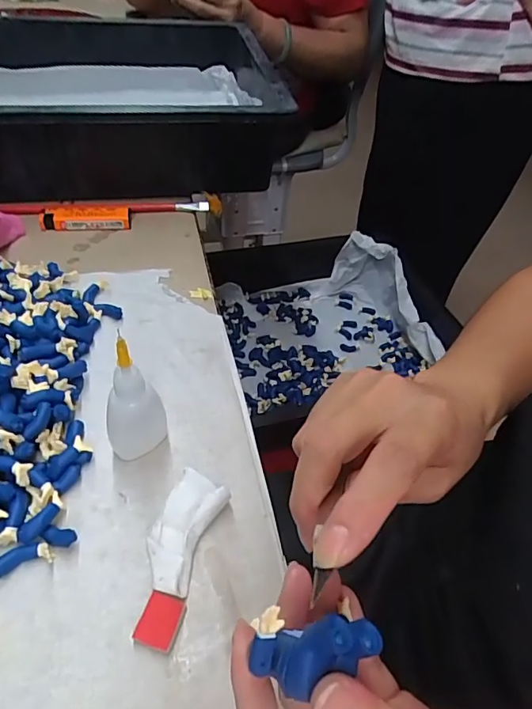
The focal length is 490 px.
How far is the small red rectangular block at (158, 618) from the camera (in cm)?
23.2
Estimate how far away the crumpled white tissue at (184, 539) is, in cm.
26.0
